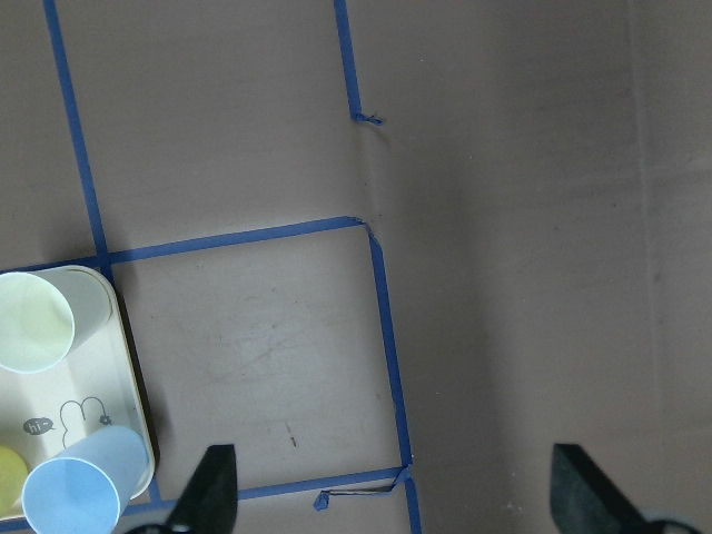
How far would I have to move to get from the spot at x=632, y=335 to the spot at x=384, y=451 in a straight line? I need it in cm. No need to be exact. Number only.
25
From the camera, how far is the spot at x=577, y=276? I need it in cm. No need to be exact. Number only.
46
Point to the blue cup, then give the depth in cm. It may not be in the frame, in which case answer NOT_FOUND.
x=83, y=490, 45 cm
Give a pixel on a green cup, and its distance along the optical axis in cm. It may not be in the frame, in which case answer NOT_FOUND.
x=35, y=323, 45 cm
